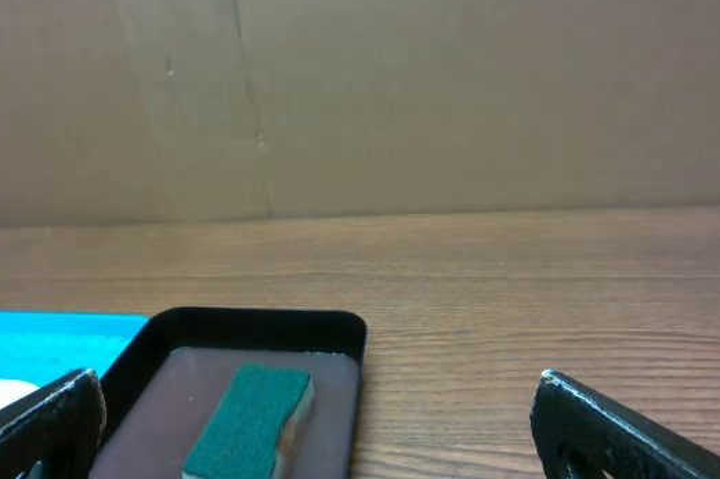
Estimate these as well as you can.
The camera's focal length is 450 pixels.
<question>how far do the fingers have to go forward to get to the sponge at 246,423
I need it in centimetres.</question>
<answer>Around 13.5 cm forward.</answer>
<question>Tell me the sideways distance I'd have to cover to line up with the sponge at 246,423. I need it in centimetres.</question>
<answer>4.4 cm left, approximately.</answer>
